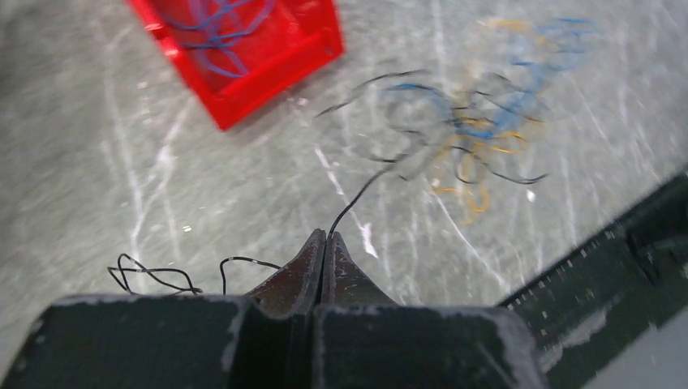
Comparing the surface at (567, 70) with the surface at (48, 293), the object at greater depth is the surface at (567, 70).
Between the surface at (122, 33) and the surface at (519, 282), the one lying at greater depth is the surface at (519, 282).
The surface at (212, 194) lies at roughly 284 mm from the camera.
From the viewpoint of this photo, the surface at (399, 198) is 321 mm away.
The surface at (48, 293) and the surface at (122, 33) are 206 mm apart.
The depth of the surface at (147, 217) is 272 mm.
